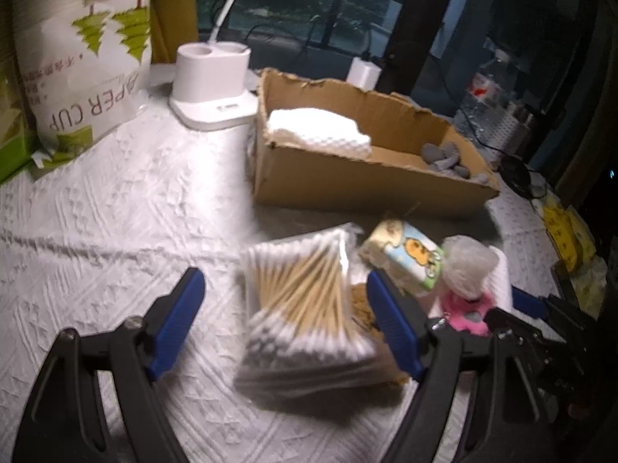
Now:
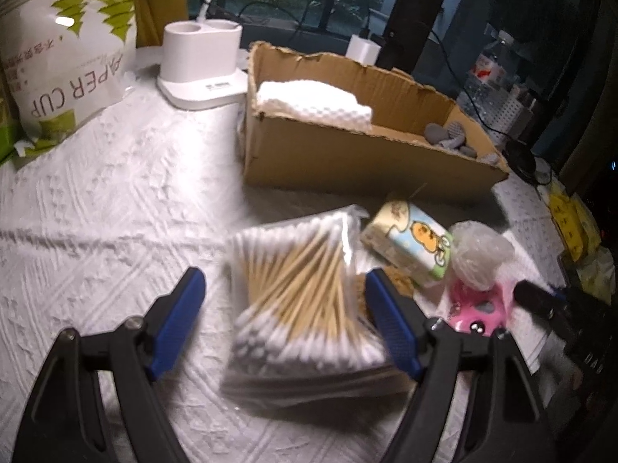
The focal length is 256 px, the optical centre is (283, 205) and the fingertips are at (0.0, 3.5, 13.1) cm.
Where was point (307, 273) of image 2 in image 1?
[310, 280]
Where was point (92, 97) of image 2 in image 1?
[109, 114]
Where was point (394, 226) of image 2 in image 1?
[388, 242]
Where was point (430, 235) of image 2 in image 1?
[422, 250]
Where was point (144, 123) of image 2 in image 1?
[159, 142]
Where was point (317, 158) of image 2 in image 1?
[321, 181]
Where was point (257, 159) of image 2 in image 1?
[266, 181]
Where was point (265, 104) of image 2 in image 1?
[275, 133]
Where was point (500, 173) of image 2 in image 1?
[490, 191]
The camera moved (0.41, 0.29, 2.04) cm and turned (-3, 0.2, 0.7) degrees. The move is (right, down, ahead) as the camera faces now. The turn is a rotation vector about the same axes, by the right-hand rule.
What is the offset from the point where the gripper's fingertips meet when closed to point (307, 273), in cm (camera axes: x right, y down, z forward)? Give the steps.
In image 1: (310, 280)
Lens distortion: small
Corrected for the turn = (310, 280) rotated by (3, -0.2, -0.7) degrees = (310, 265)
Disparity in y = 265 - 273 = -8 px, too small to triangulate
Depth: about 10.4 cm
Right of the camera = (x - centre x) * depth / focal length = (307 - 283) * 10.4 / 256 = 1.0 cm
Down from the camera = (y - centre y) * depth / focal length = (273 - 205) * 10.4 / 256 = 2.8 cm
Offset = (right, down, depth) - fingertips = (1.0, 2.8, 10.4) - (0.0, 3.5, 13.1) = (1.0, -0.7, -2.7) cm
Between the fingers? maybe
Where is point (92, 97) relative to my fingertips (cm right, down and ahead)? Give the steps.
In image 1: (109, 114)
Lens distortion: too large to triangulate
Depth: about 17.2 cm
Right of the camera: about -17.7 cm
Down from the camera: about -10.1 cm
Offset = (right, down, depth) - fingertips = (-17.7, -10.1, 17.2) - (0.0, 3.5, 13.1) = (-17.7, -13.6, 4.1) cm
Between the fingers? no
